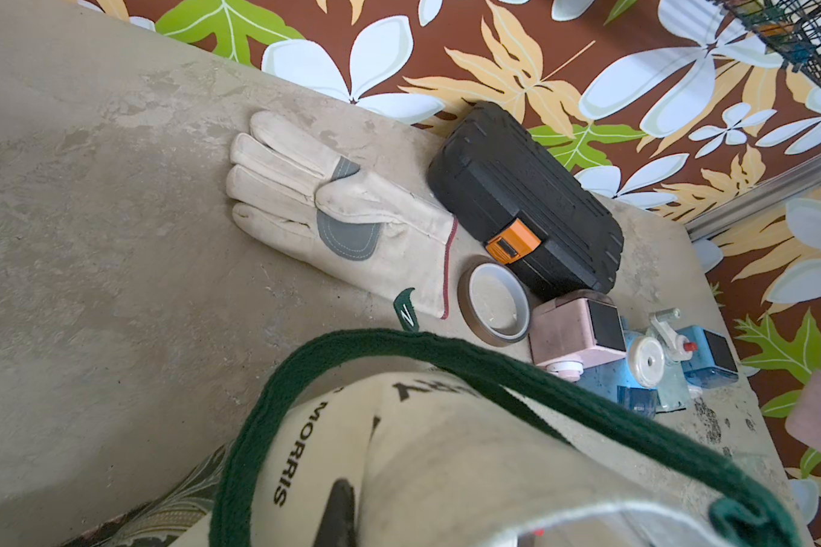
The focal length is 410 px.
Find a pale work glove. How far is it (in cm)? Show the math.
Pixel: (319, 207)
Edge pixels: (230, 155), (446, 280)
Apparent span = sqrt((446 - 230)^2 + (280 - 155)^2) = 250 px
Actual span ≈ 24.3 cm
Depth = focal length * actual span / apparent span = 410 * 24.3 / 250 = 39.9 cm
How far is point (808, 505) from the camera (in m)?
0.61
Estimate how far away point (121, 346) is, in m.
0.28
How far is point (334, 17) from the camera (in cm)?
41.6
